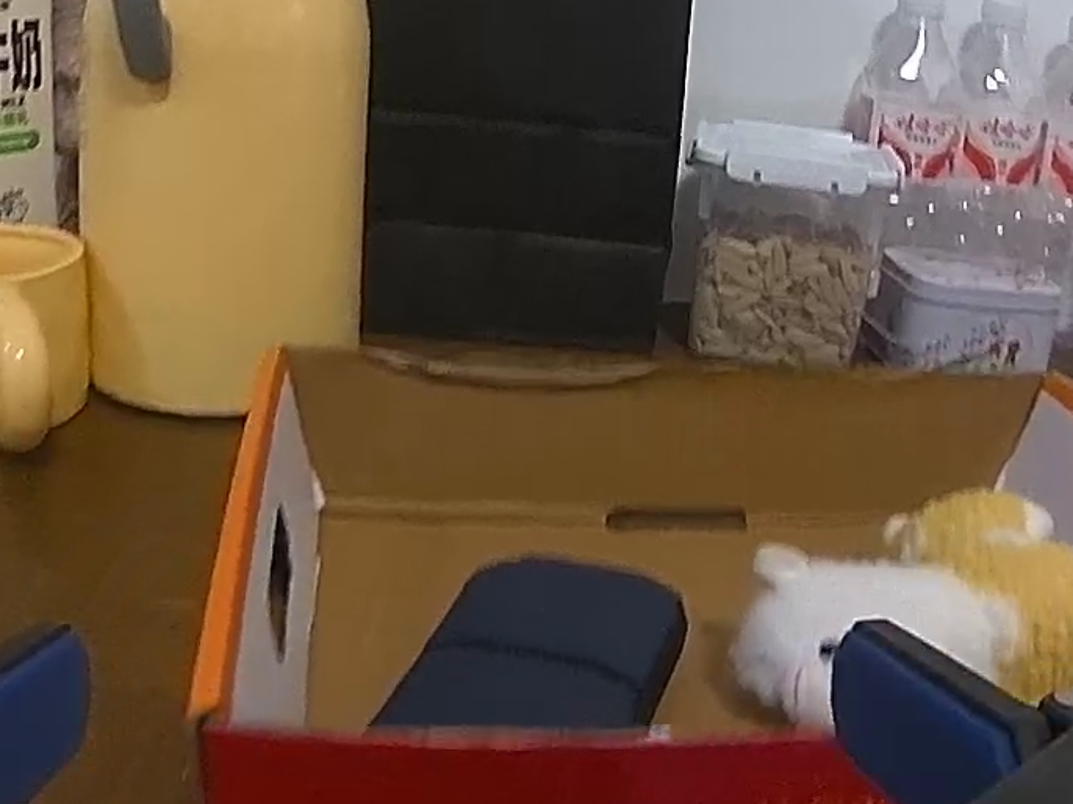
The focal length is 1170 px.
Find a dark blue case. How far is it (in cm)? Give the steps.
Position in the image: (552, 635)
Endpoints: (425, 644), (683, 646)
Size in the image = √((683 − 425)² + (646 − 644)²) = 258 px
Actual size ≈ 7.9 cm
Distance = focal length × actual size ÷ size in the image = 1170 × 7.9 ÷ 258 = 35.8 cm
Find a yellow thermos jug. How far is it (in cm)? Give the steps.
Position in the image: (218, 111)
Endpoints: (79, 71), (369, 83)
Size in the image = √((369 − 79)² + (83 − 71)²) = 290 px
Actual size ≈ 13.4 cm
Distance = focal length × actual size ÷ size in the image = 1170 × 13.4 ÷ 290 = 54.1 cm
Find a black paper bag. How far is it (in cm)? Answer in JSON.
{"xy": [527, 49], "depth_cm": 62.2}
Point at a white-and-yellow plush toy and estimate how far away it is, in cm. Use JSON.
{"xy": [925, 596], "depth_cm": 32.2}
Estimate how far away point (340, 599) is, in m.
0.398
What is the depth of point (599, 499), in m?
0.463
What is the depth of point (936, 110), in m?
0.693
